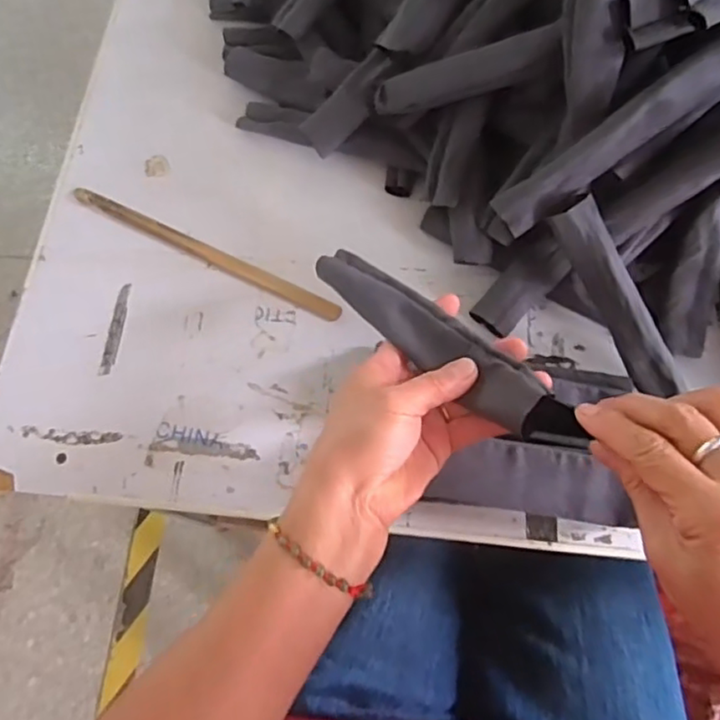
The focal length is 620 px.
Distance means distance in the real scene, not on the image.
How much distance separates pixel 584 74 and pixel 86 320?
43.2 centimetres

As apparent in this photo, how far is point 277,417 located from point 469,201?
0.766 feet

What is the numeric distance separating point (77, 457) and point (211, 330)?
0.466 feet

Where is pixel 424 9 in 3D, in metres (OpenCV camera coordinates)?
(0.052, -0.283, 0.476)

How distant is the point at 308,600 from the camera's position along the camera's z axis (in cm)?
33.7

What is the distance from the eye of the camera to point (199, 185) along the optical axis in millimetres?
550

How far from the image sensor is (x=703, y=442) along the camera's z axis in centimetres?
30.0

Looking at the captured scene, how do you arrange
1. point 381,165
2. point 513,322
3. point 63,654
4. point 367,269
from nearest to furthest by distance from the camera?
1. point 367,269
2. point 513,322
3. point 381,165
4. point 63,654

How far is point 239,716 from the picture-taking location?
329 millimetres

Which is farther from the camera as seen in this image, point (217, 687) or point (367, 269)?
point (367, 269)

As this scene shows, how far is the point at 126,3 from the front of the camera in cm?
62.3

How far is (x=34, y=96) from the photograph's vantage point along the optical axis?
166.6 cm

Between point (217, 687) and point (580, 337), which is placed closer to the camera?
point (217, 687)

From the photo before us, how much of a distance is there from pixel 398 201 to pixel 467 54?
13.2cm

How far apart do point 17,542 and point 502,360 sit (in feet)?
3.93

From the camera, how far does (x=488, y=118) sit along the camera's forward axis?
48.8cm

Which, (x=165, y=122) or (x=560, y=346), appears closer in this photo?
(x=560, y=346)

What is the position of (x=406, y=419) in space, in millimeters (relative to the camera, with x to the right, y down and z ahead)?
(26, 33, 360)

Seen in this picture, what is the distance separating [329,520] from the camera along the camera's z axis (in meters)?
0.34

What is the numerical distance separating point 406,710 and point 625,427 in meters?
0.28

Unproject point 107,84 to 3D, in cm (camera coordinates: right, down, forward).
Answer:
(-25.8, -28.1, 59.6)

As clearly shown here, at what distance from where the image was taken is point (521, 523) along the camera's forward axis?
1.516 ft

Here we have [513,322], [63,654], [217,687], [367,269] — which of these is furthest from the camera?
[63,654]
